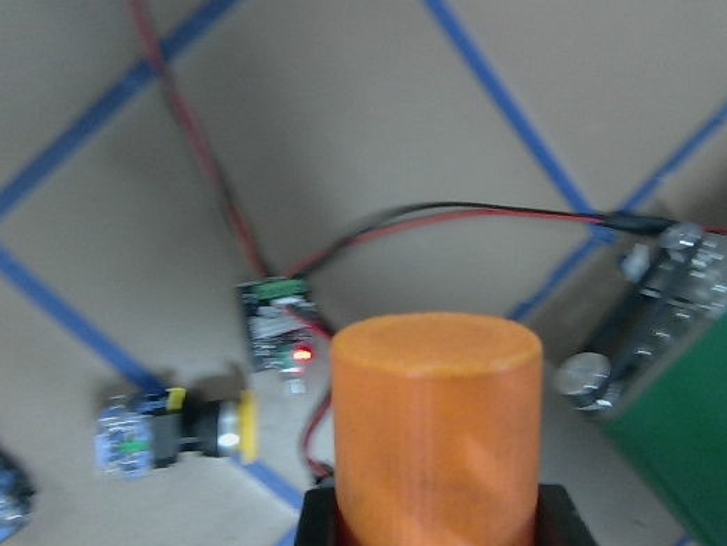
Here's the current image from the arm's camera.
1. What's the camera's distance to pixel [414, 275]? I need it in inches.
It's 14.5 in away.
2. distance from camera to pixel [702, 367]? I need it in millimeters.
The camera is 338 mm from pixel [702, 367].
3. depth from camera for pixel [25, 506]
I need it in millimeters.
It's 325 mm away.
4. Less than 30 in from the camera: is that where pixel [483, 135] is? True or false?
True.
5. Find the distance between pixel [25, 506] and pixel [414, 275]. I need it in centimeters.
It's about 23.4 cm.
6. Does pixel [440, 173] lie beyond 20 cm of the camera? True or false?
True.
